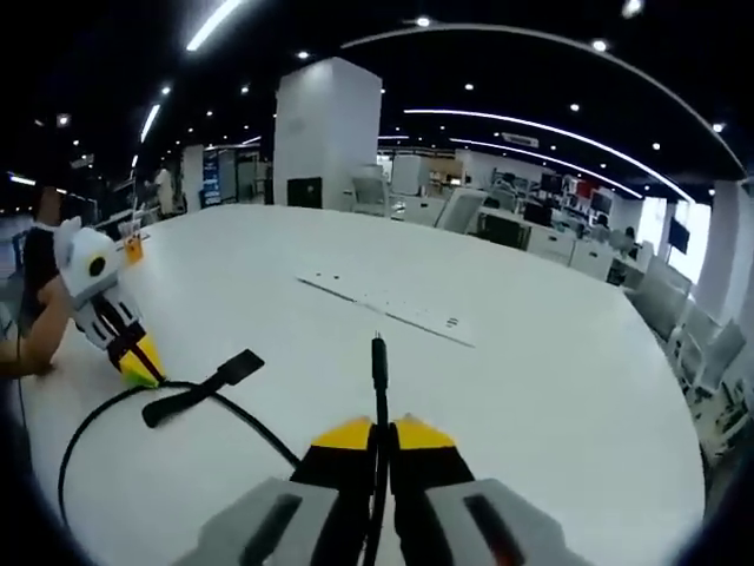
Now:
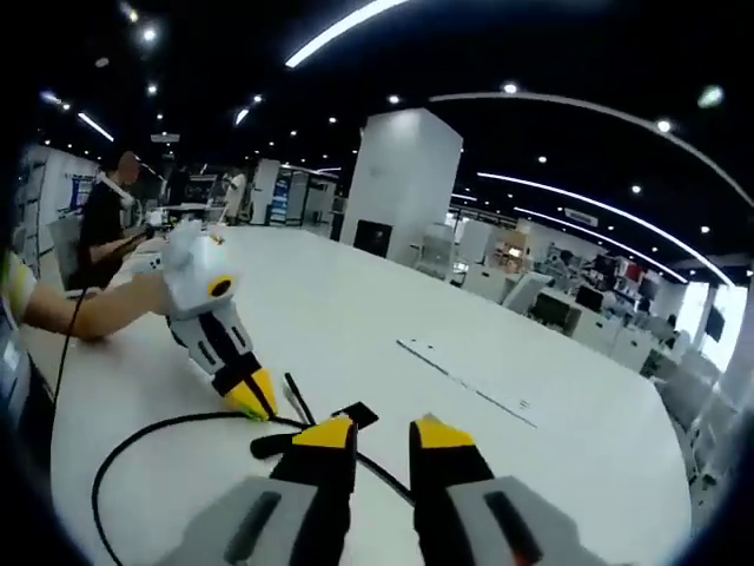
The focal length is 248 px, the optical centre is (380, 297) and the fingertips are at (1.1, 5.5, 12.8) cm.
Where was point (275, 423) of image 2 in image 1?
[166, 388]
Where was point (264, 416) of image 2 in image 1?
[154, 382]
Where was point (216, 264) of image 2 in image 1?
[92, 244]
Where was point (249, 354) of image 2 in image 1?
[135, 324]
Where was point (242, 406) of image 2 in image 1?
[133, 375]
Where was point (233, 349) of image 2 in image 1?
[121, 322]
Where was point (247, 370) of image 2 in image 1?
[133, 339]
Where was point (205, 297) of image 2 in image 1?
[88, 280]
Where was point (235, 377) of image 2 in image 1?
[123, 349]
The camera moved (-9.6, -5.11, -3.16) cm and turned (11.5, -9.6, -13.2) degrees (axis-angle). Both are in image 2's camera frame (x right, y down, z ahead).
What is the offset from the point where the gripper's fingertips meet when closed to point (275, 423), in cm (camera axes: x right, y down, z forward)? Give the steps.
In image 1: (166, 388)
Lens distortion: too large to triangulate
Depth ≈ 21.6 cm
Right of the camera ≈ -10.9 cm
Down from the camera ≈ 13.1 cm
Offset = (right, down, depth) - fingertips = (-10.9, 13.1, 21.6) - (1.1, 5.5, 12.8) = (-12.0, 7.6, 8.8) cm
Is that point where the fingertips would close? no
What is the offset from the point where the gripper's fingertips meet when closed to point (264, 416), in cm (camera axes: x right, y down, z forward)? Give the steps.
In image 1: (154, 382)
Lens distortion: too large to triangulate
Depth ≈ 20.7 cm
Right of the camera ≈ -11.6 cm
Down from the camera ≈ 11.9 cm
Offset = (right, down, depth) - fingertips = (-11.6, 11.9, 20.7) - (1.1, 5.5, 12.8) = (-12.7, 6.4, 7.9) cm
Is that point where the fingertips would close? no
